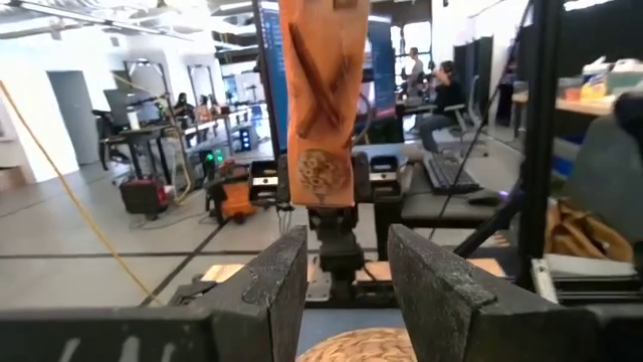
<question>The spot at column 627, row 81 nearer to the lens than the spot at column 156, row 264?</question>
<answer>Yep</answer>
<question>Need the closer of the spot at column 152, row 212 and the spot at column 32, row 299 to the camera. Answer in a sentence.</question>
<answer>Checking the spot at column 152, row 212 against the spot at column 32, row 299, the one with less depth is the spot at column 32, row 299.</answer>
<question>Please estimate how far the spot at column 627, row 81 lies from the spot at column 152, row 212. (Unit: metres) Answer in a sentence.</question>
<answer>Measured point to point, the spot at column 627, row 81 and the spot at column 152, row 212 are 4.28 metres apart.</answer>
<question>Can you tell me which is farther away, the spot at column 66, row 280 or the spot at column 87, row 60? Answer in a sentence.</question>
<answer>Of the spot at column 66, row 280 and the spot at column 87, row 60, the one sitting further away is the spot at column 87, row 60.</answer>
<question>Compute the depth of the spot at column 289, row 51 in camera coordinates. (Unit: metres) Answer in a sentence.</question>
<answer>The spot at column 289, row 51 appears at a camera distance of 0.20 metres.</answer>
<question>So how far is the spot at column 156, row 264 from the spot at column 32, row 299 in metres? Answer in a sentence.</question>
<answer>The 3D distance between the spot at column 156, row 264 and the spot at column 32, row 299 comes to 0.82 metres.</answer>
